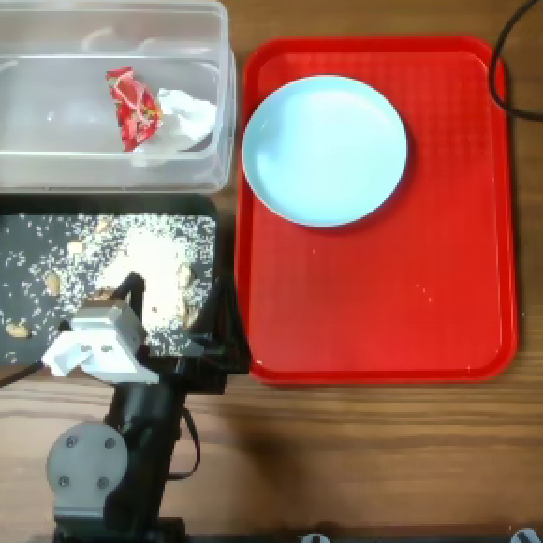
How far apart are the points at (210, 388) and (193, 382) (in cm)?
1.7
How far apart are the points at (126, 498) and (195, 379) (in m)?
0.107
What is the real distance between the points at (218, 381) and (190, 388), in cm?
2.7
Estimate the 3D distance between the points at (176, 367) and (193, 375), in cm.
1.6
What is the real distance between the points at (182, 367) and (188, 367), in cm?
0.5
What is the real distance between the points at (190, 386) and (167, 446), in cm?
5.3
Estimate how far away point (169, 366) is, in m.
0.672
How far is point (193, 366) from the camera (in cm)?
67.9
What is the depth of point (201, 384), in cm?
69.9
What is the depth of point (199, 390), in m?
0.718
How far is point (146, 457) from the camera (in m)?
0.636
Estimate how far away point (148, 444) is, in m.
0.667
